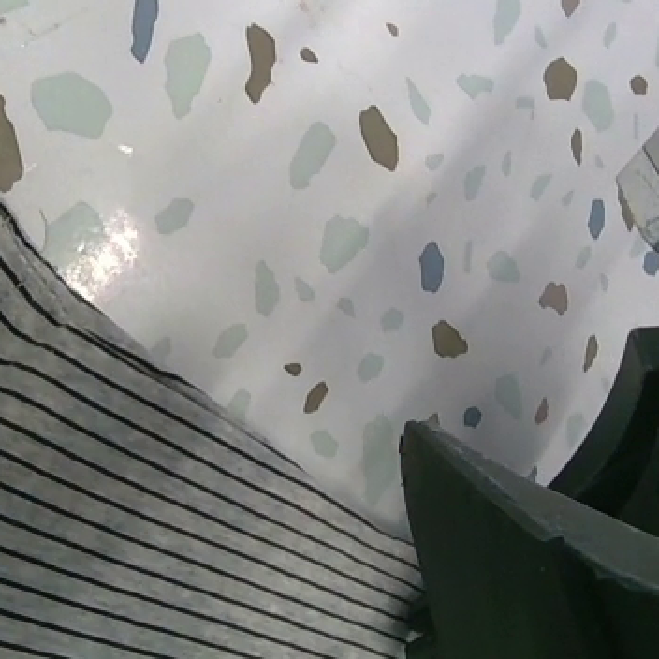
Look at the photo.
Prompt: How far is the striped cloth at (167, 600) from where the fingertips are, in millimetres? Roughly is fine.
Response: approx. 60 mm

